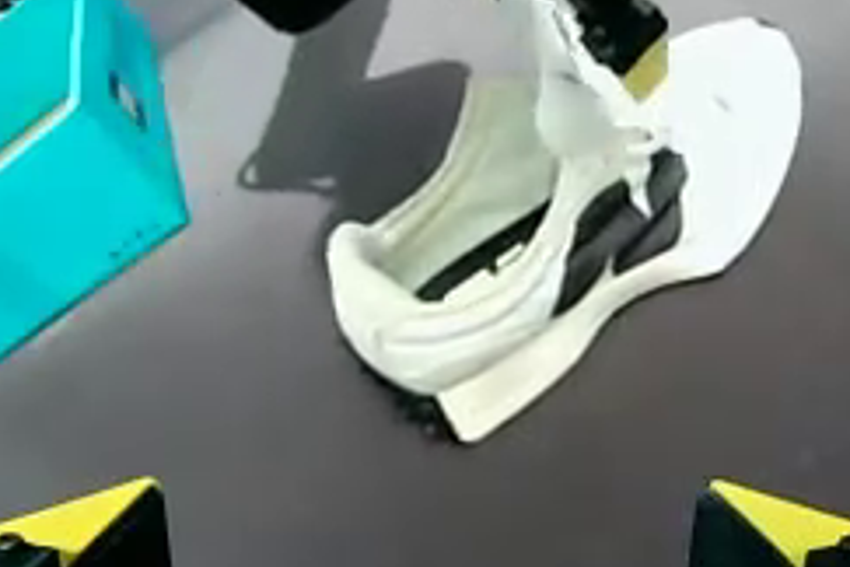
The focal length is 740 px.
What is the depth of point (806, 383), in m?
0.311
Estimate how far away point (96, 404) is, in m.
0.482
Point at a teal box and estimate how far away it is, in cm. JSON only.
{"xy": [29, 176], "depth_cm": 47.5}
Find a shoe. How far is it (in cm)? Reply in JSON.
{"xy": [578, 197], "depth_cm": 31.7}
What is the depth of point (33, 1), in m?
0.727
